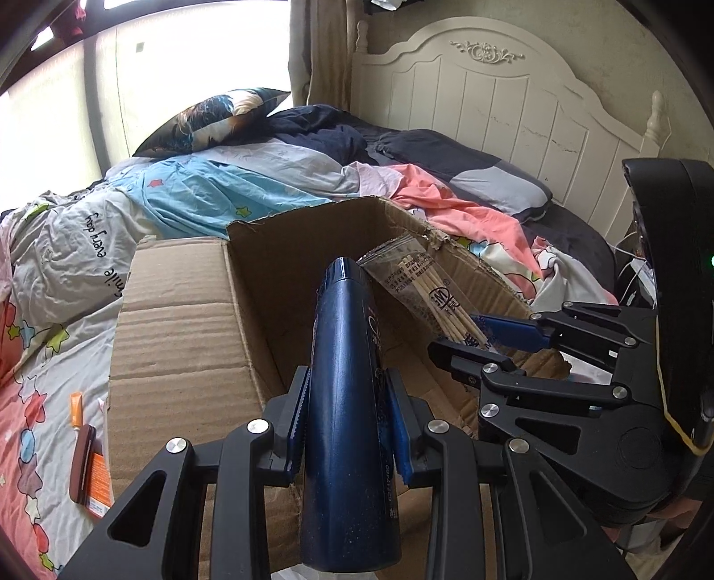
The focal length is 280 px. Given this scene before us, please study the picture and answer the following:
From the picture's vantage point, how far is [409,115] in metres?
1.06

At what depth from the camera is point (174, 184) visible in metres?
0.44

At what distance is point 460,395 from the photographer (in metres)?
0.26

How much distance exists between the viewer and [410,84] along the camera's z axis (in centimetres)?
93.9

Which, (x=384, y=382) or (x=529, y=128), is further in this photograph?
(x=529, y=128)

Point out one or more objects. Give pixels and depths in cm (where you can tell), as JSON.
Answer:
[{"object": "small orange tube", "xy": [77, 408]}, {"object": "open cardboard box", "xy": [188, 339], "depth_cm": 13.2}, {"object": "white headboard", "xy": [513, 89]}, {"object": "dark case", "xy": [81, 465]}, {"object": "dark blue shampoo bottle", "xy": [346, 379], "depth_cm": 9.0}, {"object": "swab packet", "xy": [420, 286], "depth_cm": 15.4}]

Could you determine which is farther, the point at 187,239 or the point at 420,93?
the point at 420,93

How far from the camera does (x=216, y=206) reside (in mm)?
466

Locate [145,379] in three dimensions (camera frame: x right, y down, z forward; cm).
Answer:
(-9.8, 3.6, 10.4)

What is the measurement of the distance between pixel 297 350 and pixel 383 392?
0.749ft

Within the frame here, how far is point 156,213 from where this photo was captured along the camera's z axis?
39.9 centimetres

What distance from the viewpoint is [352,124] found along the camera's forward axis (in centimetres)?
112.5

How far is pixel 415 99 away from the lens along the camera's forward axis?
978 mm

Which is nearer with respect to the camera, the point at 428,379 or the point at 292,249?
the point at 292,249

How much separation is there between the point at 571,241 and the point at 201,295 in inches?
32.90

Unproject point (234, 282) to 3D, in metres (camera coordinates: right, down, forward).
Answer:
(-0.079, -0.016, 0.181)

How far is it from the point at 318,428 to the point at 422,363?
0.25 m

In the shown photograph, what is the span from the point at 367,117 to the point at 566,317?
1.52 meters
